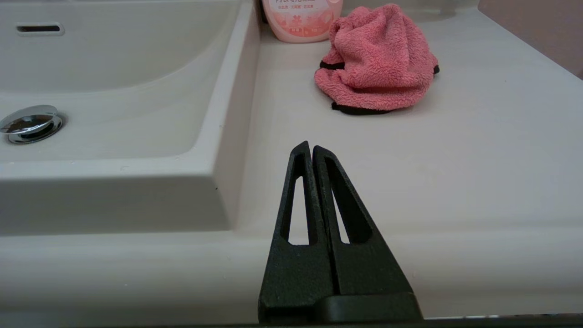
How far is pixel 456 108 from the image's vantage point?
0.303 m

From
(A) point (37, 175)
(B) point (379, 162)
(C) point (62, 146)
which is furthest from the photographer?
(C) point (62, 146)

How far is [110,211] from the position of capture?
19.4 centimetres

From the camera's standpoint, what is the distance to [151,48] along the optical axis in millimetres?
397

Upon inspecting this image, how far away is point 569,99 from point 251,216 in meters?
0.351

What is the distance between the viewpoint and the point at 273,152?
26.7 cm

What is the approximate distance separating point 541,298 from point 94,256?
0.993ft

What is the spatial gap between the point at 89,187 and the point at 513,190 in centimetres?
30.4

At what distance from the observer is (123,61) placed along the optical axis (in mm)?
408

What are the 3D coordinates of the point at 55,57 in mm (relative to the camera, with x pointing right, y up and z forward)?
(-335, 152, 412)

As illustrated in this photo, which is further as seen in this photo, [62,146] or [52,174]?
[62,146]

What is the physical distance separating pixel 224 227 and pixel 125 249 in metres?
0.067

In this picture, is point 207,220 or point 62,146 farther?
point 62,146

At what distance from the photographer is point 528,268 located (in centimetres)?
19.2

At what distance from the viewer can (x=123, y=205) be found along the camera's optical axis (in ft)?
0.625

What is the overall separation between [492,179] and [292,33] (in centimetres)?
30.6

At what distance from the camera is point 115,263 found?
192mm

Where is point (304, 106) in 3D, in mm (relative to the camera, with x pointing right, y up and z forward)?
(12, 62, 312)

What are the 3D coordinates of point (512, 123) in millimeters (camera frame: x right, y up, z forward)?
(215, 40, 284)

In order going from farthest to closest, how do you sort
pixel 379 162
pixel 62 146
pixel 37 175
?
pixel 62 146 > pixel 379 162 > pixel 37 175

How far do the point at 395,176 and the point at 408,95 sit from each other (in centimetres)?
9.6

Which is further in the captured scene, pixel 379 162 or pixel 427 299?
pixel 379 162

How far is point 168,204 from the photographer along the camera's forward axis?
0.192m
